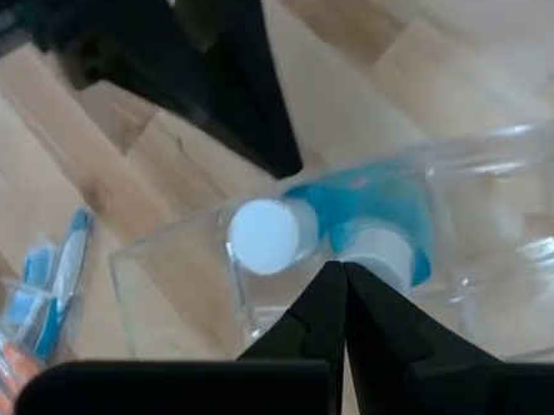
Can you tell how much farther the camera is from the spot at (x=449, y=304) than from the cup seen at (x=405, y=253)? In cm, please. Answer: Close to 7.4 cm.
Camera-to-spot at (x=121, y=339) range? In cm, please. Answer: Roughly 27.1 cm from the viewpoint.
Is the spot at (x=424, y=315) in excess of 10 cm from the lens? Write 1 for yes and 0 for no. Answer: 0
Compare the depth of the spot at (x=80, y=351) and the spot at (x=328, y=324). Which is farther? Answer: Probably the spot at (x=80, y=351).
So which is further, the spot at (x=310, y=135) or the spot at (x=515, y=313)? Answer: the spot at (x=310, y=135)
